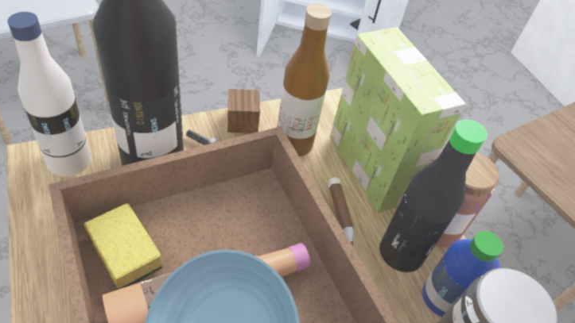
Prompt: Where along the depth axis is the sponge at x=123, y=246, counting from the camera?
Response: roughly 582 millimetres

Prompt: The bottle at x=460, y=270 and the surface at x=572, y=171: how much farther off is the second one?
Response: roughly 816 millimetres

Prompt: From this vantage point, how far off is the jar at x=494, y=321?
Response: roughly 449 millimetres

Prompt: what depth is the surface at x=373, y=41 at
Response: roughly 633 millimetres

